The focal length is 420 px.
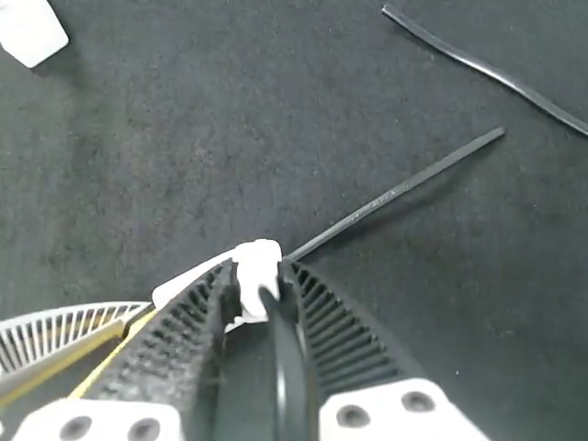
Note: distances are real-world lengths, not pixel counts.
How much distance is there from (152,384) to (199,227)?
126mm

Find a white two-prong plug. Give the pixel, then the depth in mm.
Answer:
(255, 262), 134 mm

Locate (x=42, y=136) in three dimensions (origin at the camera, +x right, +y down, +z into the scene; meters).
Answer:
(-0.132, -0.042, 0.225)

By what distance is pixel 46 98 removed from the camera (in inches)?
9.05

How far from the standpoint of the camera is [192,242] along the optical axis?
20.1 cm

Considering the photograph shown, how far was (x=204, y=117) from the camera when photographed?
0.217 metres

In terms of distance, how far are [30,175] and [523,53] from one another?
255mm

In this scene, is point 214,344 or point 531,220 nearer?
point 214,344

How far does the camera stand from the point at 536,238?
7.16 inches

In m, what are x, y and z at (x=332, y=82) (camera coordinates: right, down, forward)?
(0.022, -0.067, 0.213)

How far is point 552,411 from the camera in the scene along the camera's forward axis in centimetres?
16.4

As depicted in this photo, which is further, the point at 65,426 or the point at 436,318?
the point at 436,318

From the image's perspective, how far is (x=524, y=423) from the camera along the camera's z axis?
0.538ft

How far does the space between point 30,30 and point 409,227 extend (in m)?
0.214

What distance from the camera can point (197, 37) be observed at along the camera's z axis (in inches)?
8.93

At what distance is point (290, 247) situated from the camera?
0.194 meters

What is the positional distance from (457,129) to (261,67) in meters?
0.103

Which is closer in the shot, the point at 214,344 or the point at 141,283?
the point at 214,344
